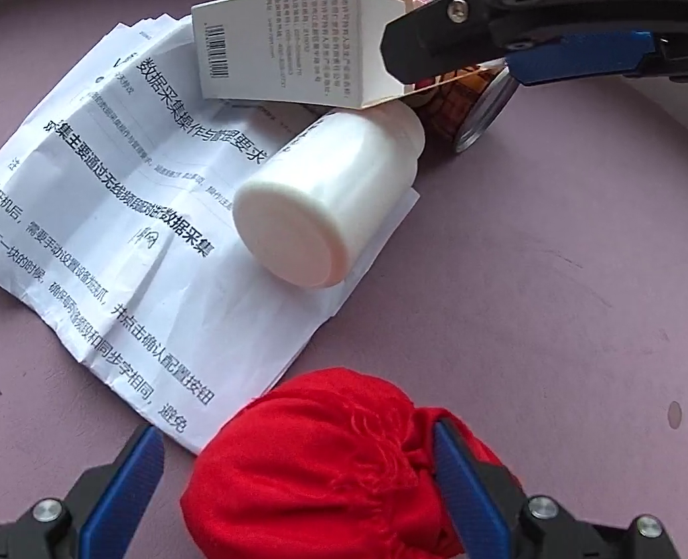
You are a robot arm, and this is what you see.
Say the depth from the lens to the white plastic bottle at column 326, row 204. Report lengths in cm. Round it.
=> 12 cm.
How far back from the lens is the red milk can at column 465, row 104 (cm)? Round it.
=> 17 cm.
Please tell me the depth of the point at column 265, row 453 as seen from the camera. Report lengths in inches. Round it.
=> 4 in.
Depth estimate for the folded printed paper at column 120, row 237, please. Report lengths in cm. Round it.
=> 15 cm.
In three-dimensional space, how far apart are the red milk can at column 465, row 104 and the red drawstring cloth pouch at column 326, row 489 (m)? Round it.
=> 0.17 m.
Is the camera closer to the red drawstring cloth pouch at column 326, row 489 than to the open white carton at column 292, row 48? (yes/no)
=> Yes.
